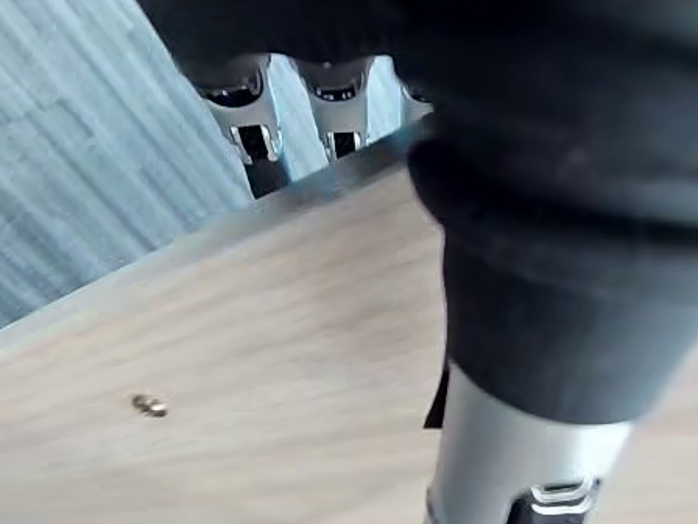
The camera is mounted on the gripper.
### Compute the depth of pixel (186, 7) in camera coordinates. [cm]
about 7.5 cm

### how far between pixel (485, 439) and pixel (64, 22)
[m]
about 1.055 m

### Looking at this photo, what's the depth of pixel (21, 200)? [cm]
about 78.2 cm

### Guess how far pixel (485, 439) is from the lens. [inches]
about 2.7 in

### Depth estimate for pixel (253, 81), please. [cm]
about 13.5 cm

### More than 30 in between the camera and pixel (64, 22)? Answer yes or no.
yes

